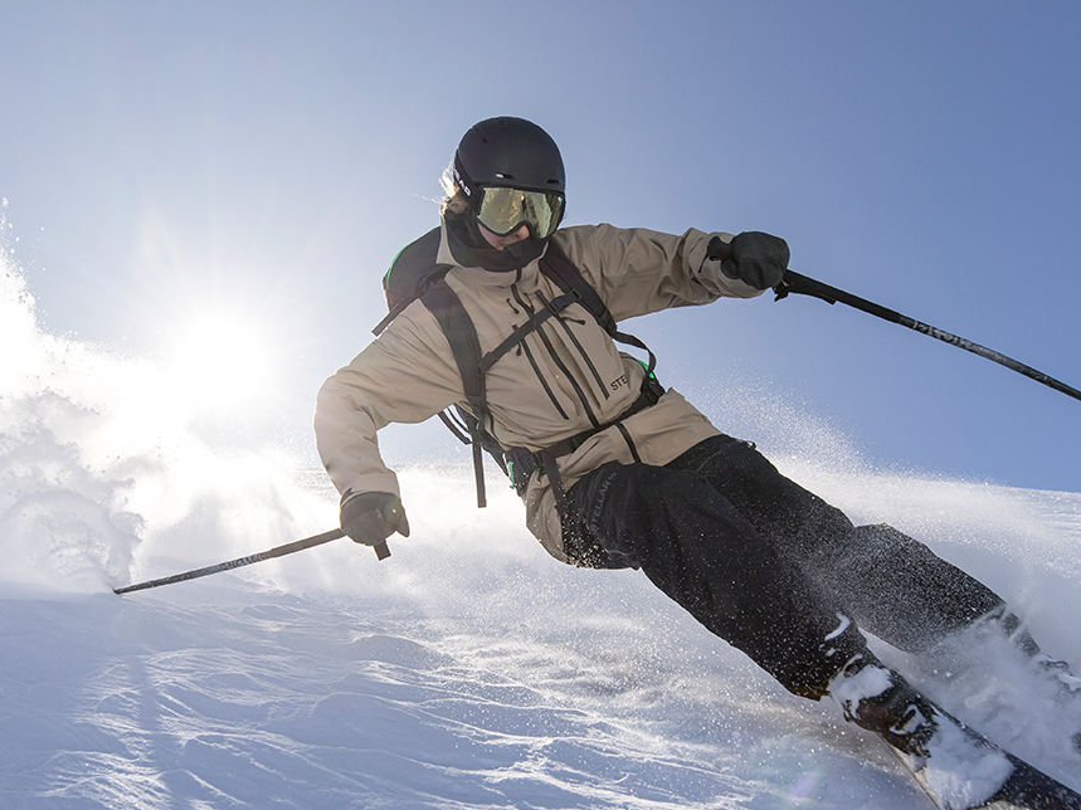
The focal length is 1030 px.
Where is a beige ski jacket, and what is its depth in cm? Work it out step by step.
Position in the image: (534, 371)
Opposite edges: (316, 439), (760, 289)
Size in pixels = sqrt((760 - 316)**2 + (439 - 289)**2) = 469 px
Physical size ~ 106.5 cm
Depth = focal length * physical size / size in pixels = 1030 * 106.5 / 469 = 233.9 cm
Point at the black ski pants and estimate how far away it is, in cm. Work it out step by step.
Position in the image: (764, 560)
Opposite edges: (570, 492), (964, 623)
Size in pixels = sqrt((964 - 570)**2 + (623 - 492)**2) = 415 px
Physical size ~ 79.1 cm
Depth = focal length * physical size / size in pixels = 1030 * 79.1 / 415 = 196.3 cm
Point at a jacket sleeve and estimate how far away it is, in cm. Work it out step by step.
Position in the image: (649, 267)
Opposite edges: (559, 247), (764, 292)
Size in pixels = sqrt((764 - 559)**2 + (292 - 247)**2) = 210 px
Physical size ~ 52.3 cm
Depth = focal length * physical size / size in pixels = 1030 * 52.3 / 210 = 256.5 cm
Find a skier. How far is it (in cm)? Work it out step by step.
Position in the image: (628, 430)
Opposite edges: (404, 254), (1030, 648)
Size in pixels = sqrt((1030 - 404)**2 + (648 - 254)**2) = 740 px
Physical size ~ 165.5 cm
Depth = focal length * physical size / size in pixels = 1030 * 165.5 / 740 = 230.4 cm
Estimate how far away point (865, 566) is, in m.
2.009
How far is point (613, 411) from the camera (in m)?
2.310
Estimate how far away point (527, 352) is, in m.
2.309
